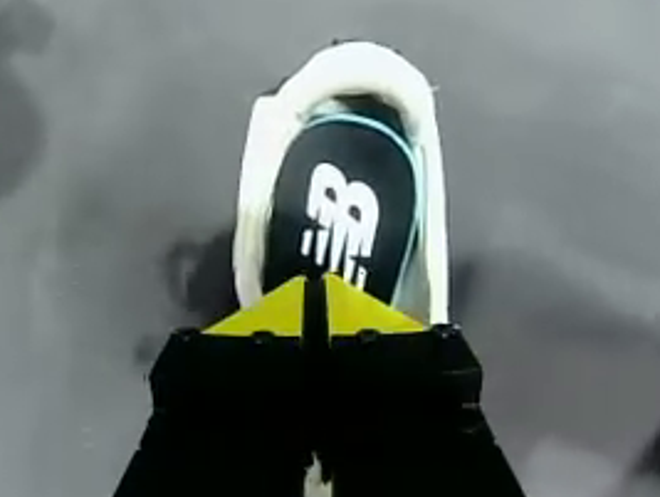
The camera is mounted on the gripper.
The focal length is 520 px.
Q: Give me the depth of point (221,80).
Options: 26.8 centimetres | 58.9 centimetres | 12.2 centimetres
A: 26.8 centimetres
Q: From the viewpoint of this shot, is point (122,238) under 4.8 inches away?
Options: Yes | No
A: No
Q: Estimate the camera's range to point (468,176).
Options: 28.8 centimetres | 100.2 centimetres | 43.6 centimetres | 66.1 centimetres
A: 28.8 centimetres
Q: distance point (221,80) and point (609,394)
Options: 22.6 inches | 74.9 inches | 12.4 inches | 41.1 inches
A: 12.4 inches
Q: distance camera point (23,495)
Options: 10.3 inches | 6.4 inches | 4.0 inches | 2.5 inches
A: 10.3 inches
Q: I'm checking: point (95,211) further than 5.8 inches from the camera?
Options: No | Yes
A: Yes
